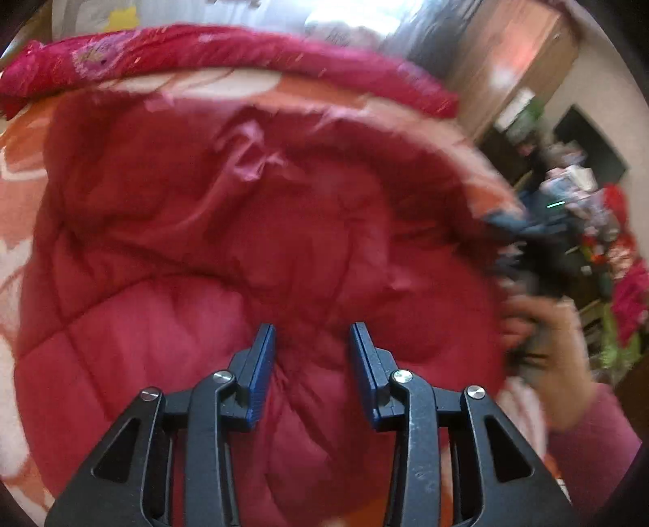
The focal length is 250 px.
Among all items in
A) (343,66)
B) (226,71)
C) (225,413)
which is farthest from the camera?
(343,66)

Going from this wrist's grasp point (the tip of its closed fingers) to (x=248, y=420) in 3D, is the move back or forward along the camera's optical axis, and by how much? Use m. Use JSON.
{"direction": "back", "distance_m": 0.067}

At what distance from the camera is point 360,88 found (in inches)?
25.39

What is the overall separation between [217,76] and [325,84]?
314 millimetres

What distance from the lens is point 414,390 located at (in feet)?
0.223

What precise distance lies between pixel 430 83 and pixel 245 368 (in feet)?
3.766

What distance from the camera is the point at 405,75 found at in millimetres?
685

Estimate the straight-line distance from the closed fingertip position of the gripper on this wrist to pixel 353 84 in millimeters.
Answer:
794

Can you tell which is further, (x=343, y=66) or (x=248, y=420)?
(x=343, y=66)

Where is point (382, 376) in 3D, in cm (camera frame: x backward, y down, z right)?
(-8.0, 4.0, 2.5)

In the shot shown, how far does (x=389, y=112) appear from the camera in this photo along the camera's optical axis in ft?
2.008

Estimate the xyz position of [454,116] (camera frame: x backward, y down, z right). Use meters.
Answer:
(-0.806, -0.641, 0.617)

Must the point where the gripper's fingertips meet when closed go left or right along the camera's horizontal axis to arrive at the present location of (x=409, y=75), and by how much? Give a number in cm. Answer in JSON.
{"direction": "right", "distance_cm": 37.1}

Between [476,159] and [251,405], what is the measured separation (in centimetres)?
90.9

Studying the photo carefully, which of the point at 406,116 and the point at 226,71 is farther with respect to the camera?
the point at 406,116

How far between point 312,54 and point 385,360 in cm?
79.9

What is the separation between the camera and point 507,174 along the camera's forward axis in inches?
51.49

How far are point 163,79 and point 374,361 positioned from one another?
2.304 ft

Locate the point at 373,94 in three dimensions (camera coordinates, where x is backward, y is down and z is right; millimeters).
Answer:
(-669, -564, 203)

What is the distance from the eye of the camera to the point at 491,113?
1.250 m

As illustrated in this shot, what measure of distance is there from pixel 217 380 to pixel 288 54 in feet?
2.555

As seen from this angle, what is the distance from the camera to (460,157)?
0.607 metres

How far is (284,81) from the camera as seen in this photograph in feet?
1.706

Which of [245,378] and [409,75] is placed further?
[409,75]

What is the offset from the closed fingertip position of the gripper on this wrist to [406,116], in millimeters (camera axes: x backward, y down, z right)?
(-512, -497, 295)

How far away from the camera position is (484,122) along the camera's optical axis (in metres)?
1.331

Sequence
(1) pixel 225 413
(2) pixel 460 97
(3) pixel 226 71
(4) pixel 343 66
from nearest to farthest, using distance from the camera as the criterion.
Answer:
(1) pixel 225 413
(3) pixel 226 71
(4) pixel 343 66
(2) pixel 460 97
